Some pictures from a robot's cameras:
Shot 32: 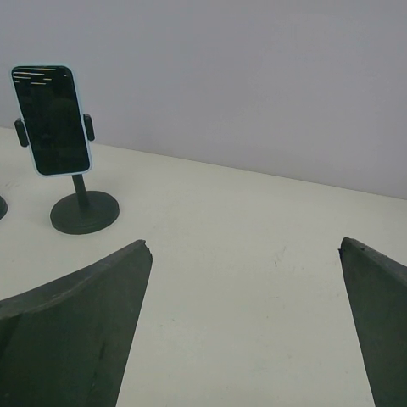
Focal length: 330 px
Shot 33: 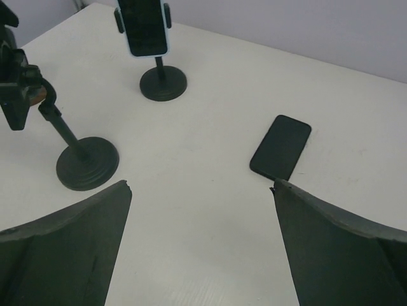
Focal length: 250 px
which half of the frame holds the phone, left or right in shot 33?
Right.
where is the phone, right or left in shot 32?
Left.
